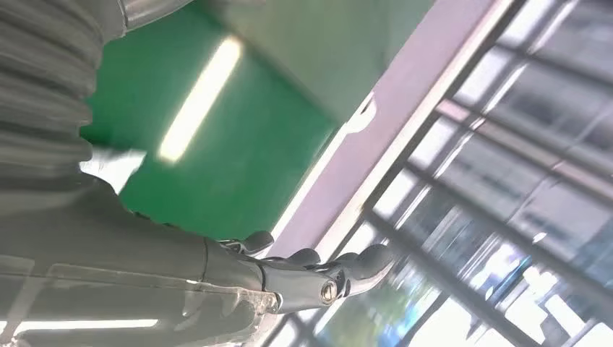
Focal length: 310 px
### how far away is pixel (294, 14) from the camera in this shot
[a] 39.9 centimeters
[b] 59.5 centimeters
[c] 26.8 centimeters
a

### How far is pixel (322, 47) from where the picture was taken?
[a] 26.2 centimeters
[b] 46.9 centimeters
b

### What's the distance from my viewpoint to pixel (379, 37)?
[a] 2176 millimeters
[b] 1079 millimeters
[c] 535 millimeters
c

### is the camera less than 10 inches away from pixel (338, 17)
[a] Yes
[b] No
b

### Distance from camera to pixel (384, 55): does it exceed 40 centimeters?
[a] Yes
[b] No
a

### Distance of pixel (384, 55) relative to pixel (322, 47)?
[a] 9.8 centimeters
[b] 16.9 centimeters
b

